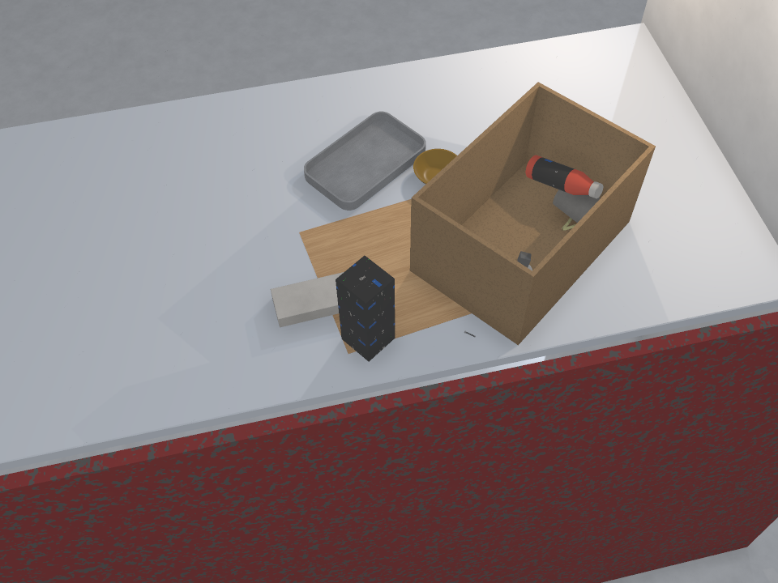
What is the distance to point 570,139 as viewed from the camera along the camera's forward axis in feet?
5.654

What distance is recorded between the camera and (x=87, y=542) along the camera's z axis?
3.967ft

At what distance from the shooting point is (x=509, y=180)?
1837mm

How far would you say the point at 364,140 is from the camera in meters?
1.905

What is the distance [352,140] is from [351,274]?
0.528 meters

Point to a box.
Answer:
[366,308]

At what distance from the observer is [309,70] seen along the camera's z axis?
312.9 centimetres

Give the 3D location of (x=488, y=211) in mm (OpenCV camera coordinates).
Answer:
(202, -163, 1791)

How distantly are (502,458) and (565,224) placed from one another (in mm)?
623

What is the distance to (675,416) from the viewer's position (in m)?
1.328

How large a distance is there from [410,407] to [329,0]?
2.589m

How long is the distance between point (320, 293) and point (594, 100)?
31.50 inches

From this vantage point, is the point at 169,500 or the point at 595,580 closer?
the point at 169,500

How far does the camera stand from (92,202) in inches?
71.60

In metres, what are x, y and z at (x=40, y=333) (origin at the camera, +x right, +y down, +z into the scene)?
(-0.650, 0.078, 1.642)

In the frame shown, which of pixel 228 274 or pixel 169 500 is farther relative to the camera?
pixel 228 274

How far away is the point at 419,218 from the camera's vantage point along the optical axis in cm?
155.8

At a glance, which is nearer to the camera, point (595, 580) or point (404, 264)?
point (404, 264)
